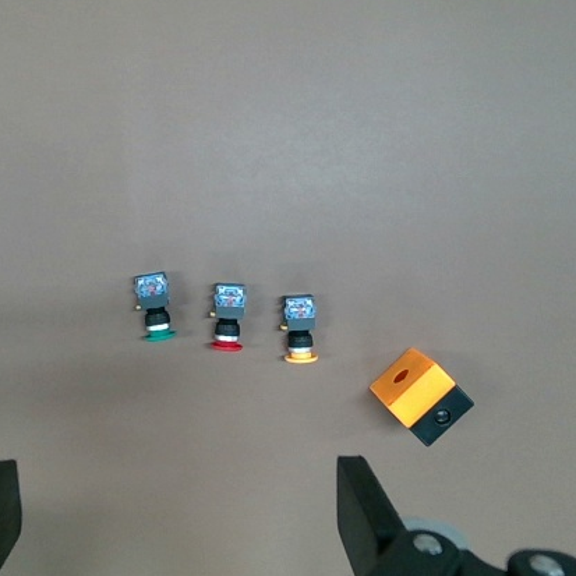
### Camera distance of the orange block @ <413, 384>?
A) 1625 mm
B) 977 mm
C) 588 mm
C)

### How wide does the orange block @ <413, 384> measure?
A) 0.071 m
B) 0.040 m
A)

